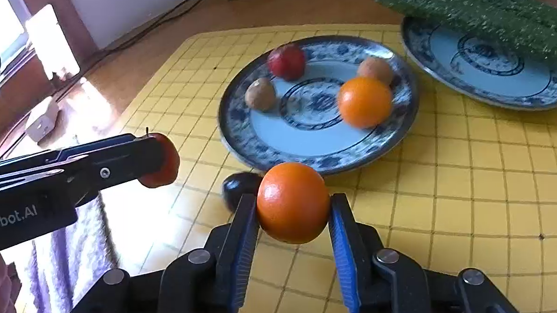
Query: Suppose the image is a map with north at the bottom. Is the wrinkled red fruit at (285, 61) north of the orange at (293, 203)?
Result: No
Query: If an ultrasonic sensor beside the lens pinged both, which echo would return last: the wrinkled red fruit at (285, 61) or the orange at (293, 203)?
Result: The wrinkled red fruit
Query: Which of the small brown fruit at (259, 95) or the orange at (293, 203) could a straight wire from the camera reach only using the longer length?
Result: The small brown fruit
